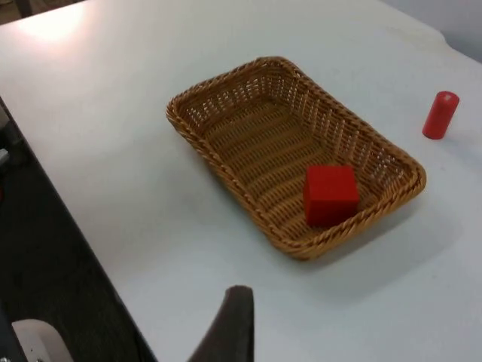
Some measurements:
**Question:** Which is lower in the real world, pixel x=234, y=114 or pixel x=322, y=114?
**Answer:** Pixel x=234, y=114 is lower.

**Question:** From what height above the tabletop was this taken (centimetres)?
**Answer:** The camera is at 41 cm.

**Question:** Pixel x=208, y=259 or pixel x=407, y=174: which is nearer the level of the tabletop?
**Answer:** Pixel x=208, y=259 is lower.

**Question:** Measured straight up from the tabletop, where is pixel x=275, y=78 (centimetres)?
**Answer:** It's 5 cm up.

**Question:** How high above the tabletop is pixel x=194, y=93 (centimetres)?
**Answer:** Its height is 6 cm.

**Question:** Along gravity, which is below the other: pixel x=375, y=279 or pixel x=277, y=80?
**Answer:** It's pixel x=375, y=279.

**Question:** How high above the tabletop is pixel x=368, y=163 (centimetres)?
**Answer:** It's 4 cm up.

